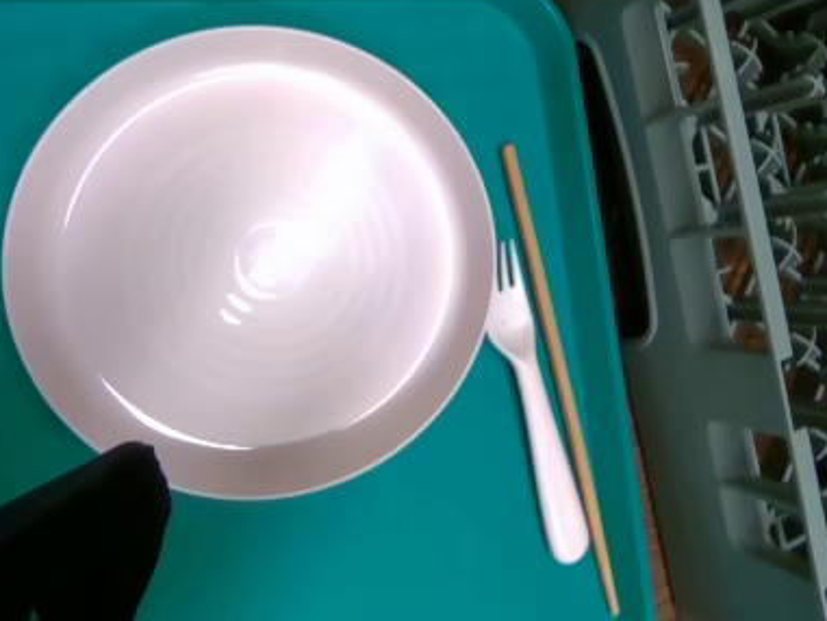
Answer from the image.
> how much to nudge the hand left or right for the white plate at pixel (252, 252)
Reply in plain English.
Probably 10.3 cm to the left.
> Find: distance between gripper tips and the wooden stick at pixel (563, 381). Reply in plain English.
My estimate: 25.2 cm.
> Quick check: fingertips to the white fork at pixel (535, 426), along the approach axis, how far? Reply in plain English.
18.7 cm or so.
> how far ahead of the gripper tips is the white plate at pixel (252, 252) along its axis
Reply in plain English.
Looks like 18.6 cm.
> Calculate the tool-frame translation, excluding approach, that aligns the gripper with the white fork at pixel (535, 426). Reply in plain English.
The sideways and vertical offset from the gripper's axis to the white fork at pixel (535, 426) is 1.5 cm to the right and 15.6 cm down.
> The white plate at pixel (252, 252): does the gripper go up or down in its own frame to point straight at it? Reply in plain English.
In the tool frame, pointing straight at the white plate at pixel (252, 252) requires the gripper to move down.
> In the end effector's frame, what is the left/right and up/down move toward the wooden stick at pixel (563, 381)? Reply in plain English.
You'd move 2.9 cm to the right and 14.4 cm down.
